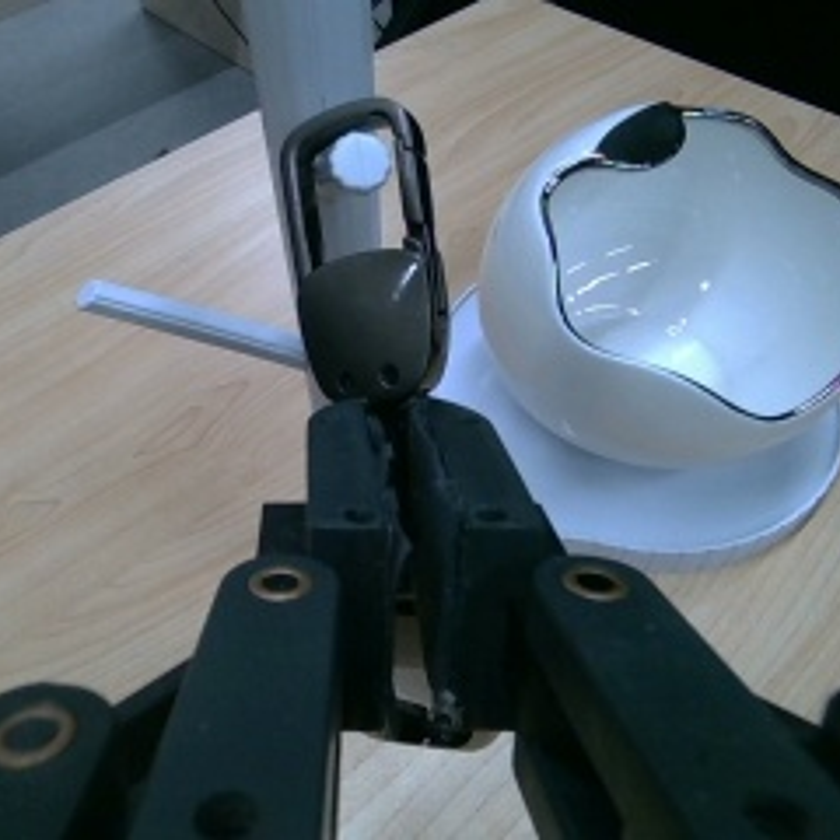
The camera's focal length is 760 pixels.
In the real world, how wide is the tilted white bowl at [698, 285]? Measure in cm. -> 12.2 cm
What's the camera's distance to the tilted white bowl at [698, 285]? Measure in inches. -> 12.4 in
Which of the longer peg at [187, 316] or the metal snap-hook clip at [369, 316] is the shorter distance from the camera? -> the metal snap-hook clip
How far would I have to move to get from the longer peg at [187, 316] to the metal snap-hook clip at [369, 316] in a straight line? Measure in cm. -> 5.7 cm
